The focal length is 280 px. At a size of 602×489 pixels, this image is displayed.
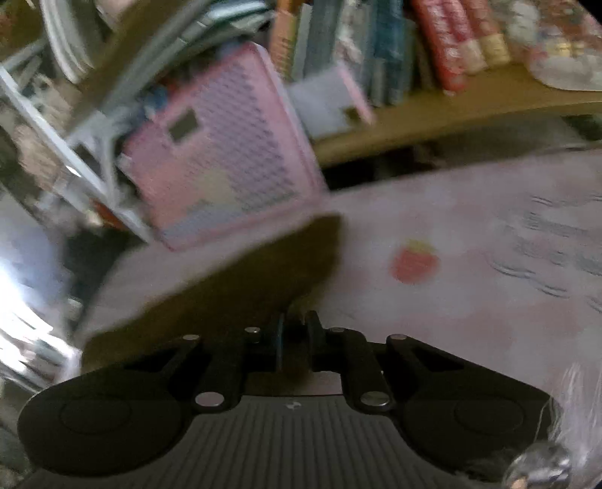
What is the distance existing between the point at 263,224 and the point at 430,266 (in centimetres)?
21.7

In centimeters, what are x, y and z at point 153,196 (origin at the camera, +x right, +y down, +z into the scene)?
(-23.0, -9.1, 42.4)

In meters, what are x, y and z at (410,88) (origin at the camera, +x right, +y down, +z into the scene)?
(0.142, -0.193, 0.274)

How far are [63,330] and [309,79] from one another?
83.8cm

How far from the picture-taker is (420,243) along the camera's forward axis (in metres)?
0.20

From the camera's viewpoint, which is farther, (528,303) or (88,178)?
(88,178)

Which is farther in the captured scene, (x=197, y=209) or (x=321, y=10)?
(x=197, y=209)

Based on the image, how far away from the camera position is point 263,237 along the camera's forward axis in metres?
0.34

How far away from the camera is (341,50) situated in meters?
0.26

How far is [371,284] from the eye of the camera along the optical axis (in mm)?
208

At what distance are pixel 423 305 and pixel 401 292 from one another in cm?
2.1

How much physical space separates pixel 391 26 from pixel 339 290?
0.28 metres

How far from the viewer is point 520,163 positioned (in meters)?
0.19

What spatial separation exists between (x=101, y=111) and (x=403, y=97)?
60.8 centimetres

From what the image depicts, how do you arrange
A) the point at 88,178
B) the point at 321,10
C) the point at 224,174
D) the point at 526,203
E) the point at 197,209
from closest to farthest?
the point at 526,203, the point at 321,10, the point at 224,174, the point at 197,209, the point at 88,178

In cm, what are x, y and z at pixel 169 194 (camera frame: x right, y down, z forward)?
(-19.2, -8.8, 40.7)

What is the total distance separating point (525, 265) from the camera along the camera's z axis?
14.0 centimetres

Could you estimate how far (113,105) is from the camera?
458mm

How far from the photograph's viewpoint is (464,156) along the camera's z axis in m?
0.24

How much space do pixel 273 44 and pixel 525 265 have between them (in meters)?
0.34

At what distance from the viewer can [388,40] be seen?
232mm

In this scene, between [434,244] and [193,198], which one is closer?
[434,244]

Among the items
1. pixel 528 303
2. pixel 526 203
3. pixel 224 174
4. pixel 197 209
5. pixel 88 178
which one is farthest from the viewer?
pixel 88 178
